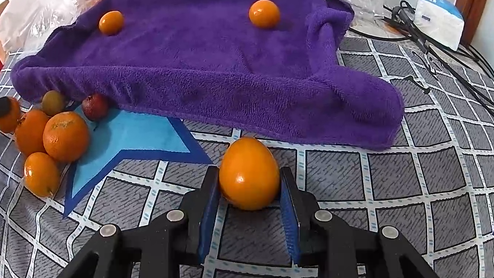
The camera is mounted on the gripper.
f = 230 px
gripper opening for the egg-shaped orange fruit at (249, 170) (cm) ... 2.9
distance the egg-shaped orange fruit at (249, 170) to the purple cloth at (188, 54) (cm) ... 14.0
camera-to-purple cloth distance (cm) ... 20.0
